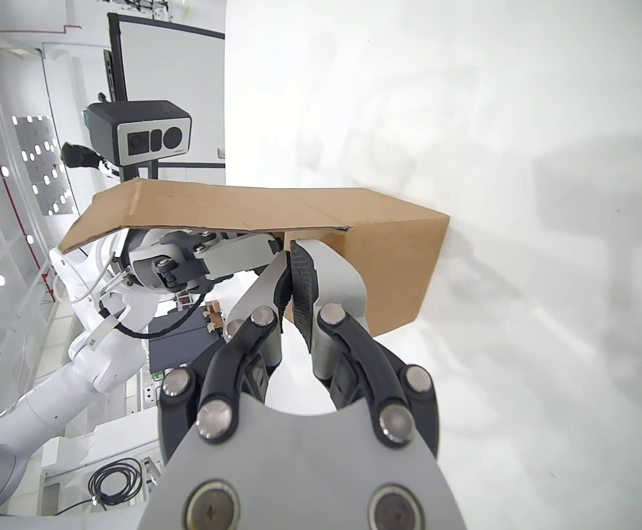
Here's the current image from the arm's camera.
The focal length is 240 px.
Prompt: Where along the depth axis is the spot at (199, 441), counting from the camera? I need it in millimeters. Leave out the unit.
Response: 52

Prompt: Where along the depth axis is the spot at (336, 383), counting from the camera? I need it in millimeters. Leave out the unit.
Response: 82

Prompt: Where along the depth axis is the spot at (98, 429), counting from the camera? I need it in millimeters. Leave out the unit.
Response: 5067

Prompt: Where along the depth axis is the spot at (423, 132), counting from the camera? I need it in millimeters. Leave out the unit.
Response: 149

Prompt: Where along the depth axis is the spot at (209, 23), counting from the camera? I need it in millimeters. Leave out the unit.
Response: 2436

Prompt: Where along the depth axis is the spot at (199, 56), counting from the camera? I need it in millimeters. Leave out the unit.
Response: 626

